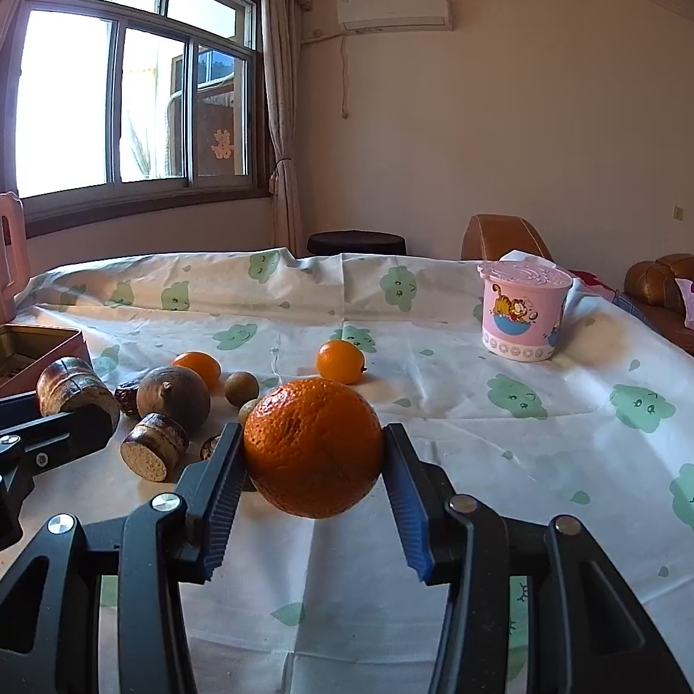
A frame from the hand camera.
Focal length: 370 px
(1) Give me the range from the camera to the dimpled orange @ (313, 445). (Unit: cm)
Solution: 9.9 centimeters
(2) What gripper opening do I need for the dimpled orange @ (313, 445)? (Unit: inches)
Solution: 1.6 inches
